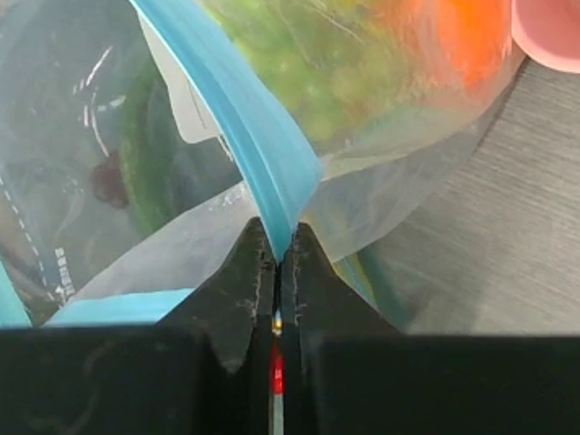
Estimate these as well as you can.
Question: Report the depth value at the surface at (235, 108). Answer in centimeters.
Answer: 11.9 cm.

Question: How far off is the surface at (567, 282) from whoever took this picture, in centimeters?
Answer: 35.1 cm.

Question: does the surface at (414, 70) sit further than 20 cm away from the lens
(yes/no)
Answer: Yes.

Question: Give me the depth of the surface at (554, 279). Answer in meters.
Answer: 0.355 m.

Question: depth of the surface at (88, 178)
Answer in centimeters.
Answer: 22.3 cm.

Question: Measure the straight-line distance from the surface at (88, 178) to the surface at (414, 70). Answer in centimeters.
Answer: 13.6 cm.

